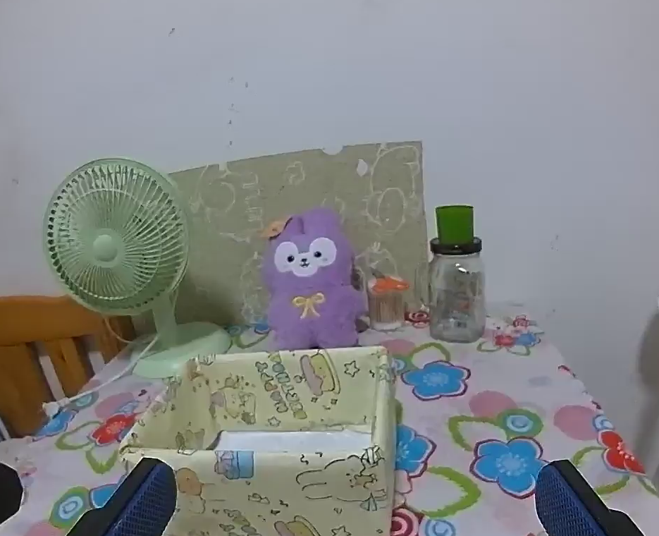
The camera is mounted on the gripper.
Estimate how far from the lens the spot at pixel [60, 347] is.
About 773 millimetres

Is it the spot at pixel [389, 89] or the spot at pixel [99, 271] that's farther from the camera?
The spot at pixel [389, 89]

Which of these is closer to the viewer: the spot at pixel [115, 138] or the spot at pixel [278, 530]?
The spot at pixel [278, 530]

